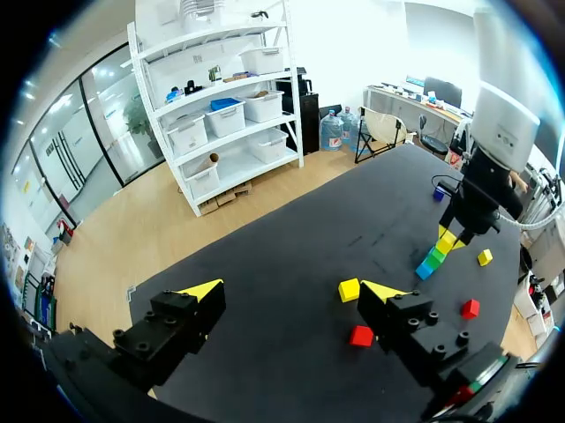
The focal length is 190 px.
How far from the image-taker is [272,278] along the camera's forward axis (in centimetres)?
33.4

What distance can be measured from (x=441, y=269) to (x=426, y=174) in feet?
1.25

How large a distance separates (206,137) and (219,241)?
1.09 m

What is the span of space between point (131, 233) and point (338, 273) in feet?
6.60

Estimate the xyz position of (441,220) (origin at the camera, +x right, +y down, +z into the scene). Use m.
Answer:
(0.266, 0.009, 0.248)

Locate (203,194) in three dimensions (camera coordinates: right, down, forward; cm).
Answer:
(-73.3, -17.8, 143.5)

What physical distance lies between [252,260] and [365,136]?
1859 mm

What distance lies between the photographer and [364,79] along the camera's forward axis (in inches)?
81.65

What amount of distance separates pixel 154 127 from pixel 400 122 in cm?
180.2

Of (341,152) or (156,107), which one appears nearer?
(156,107)

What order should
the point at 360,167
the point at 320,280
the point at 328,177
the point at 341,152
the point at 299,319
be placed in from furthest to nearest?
the point at 341,152, the point at 328,177, the point at 360,167, the point at 320,280, the point at 299,319

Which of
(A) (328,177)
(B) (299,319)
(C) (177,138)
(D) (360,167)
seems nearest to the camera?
(B) (299,319)

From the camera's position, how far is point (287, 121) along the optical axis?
4.713ft

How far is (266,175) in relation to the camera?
1787 mm

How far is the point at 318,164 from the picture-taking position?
1855 millimetres

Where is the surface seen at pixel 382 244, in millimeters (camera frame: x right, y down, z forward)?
(197, 63, 362)

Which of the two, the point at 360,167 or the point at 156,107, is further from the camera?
the point at 156,107

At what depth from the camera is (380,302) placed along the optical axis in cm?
7.6

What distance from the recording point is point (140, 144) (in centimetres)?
188.6

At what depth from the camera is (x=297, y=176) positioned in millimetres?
1736

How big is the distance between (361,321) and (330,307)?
6.1 cm

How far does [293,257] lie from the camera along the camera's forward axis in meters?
0.36

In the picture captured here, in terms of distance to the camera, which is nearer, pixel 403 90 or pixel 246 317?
pixel 246 317
